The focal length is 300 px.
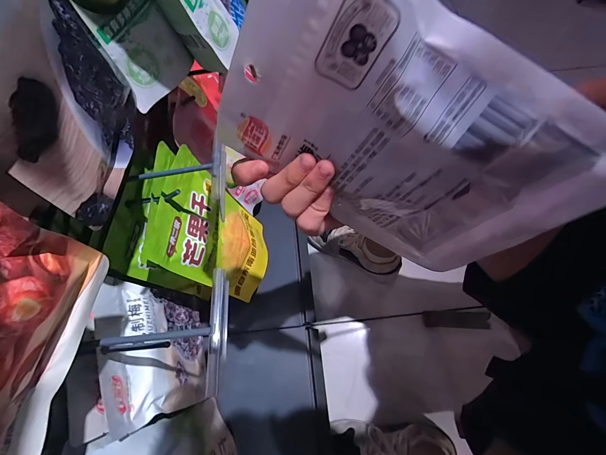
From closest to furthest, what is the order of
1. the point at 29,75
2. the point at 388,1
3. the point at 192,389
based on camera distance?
the point at 388,1 → the point at 29,75 → the point at 192,389

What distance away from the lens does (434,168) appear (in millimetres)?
169

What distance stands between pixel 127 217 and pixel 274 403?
395mm

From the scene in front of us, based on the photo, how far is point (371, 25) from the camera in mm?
134

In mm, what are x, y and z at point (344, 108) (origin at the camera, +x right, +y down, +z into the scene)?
(24, -68, 171)

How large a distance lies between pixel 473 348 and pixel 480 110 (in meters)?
0.65

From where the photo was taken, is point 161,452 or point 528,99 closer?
point 528,99

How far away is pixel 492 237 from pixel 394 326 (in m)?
0.56

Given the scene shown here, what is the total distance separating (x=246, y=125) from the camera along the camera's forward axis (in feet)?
0.65

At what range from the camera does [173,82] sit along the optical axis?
1.092ft

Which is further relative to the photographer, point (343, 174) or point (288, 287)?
point (288, 287)

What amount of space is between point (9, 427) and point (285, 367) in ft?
1.40

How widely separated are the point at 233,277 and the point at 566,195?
1.329 feet

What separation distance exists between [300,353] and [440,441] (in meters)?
0.31

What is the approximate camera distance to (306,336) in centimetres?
57.1

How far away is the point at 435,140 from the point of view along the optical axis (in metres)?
0.15

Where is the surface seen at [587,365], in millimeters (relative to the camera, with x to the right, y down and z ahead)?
(310, 150, 323)

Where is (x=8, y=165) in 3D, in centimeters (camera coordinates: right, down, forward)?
(-17.5, -3.7, 17.6)

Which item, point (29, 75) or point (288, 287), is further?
point (288, 287)

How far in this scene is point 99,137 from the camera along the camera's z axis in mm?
225

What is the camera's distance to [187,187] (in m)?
0.39

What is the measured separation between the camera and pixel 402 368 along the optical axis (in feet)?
2.13

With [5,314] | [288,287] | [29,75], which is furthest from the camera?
[288,287]
